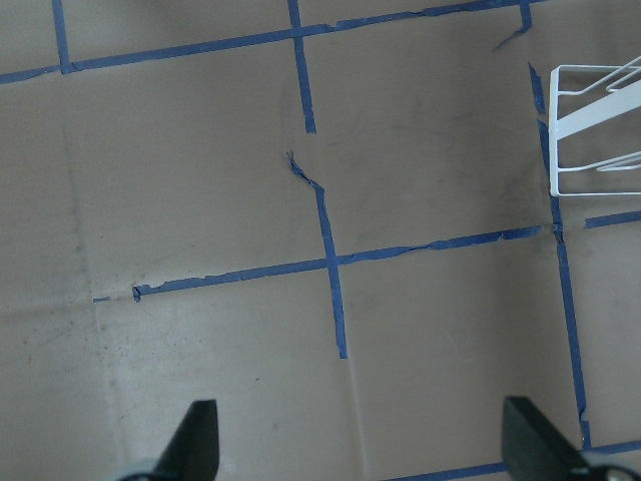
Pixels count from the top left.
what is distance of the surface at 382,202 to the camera It's 48 centimeters away.
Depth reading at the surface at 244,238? It's 48 centimeters away.
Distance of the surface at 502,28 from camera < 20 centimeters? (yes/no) No
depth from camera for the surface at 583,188 Approximately 48 centimeters.
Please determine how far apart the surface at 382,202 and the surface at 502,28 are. About 22 centimeters.
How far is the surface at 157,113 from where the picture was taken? Looks like 48 centimeters.
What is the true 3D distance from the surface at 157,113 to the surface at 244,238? Best guess: 16 centimeters.
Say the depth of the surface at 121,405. 48 centimeters from the camera.
